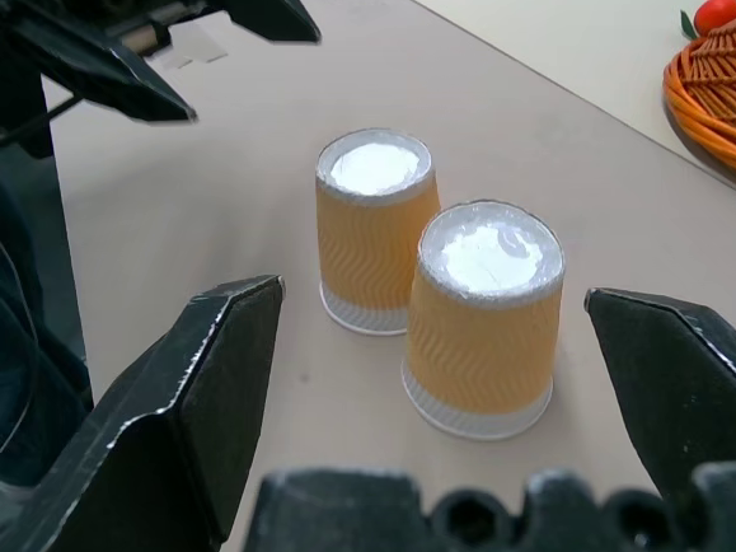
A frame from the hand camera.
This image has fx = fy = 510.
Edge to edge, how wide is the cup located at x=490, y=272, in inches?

It measures about 2.3 inches.

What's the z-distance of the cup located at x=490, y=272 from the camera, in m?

Maybe 0.183 metres.

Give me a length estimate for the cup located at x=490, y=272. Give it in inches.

It's 4.0 inches long.

